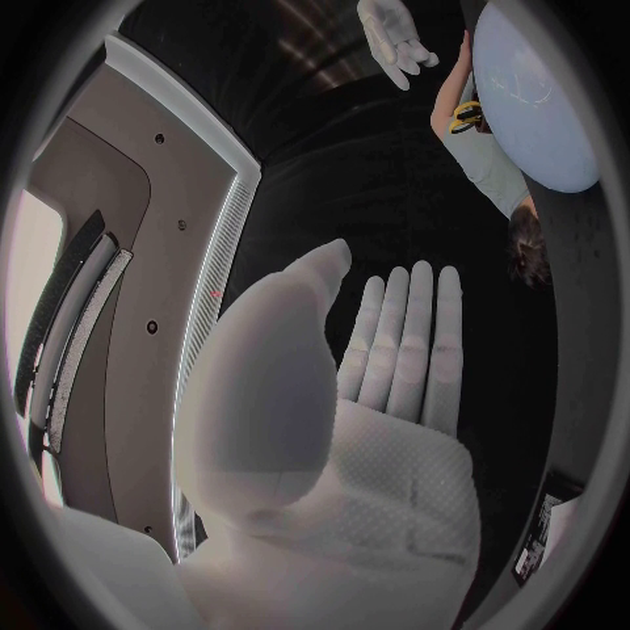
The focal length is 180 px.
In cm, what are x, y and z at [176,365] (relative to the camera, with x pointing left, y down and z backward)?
(110.2, 31.0, -111.1)

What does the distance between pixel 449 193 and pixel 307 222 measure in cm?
73.8

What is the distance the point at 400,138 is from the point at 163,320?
69.74 inches

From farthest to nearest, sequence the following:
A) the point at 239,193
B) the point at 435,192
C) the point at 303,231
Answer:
1. the point at 239,193
2. the point at 303,231
3. the point at 435,192

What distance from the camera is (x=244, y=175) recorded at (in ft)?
4.64

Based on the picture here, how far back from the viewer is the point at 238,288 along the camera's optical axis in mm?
1282

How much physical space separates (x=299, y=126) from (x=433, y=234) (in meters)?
1.22

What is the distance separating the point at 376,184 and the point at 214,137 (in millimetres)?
1395

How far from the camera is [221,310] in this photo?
1.35m

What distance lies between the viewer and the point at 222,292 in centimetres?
139.8

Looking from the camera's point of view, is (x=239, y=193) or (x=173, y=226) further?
(x=239, y=193)

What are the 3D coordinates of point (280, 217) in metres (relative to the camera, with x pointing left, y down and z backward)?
(0.261, -0.557, -1.158)

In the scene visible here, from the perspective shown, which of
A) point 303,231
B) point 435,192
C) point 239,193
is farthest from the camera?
point 239,193

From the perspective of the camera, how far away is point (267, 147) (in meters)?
1.34

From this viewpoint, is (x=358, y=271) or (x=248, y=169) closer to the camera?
(x=358, y=271)

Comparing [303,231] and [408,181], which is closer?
[408,181]

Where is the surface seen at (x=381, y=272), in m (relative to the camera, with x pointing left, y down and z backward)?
(-0.253, -0.140, -0.670)

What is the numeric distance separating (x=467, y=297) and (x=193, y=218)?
1.70 meters

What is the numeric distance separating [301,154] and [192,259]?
3.577ft

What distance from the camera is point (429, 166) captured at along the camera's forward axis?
593 millimetres

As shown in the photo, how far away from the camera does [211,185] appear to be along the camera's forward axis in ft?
3.87

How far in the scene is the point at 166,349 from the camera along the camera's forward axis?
1.03 m

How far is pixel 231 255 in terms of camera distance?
1441 millimetres
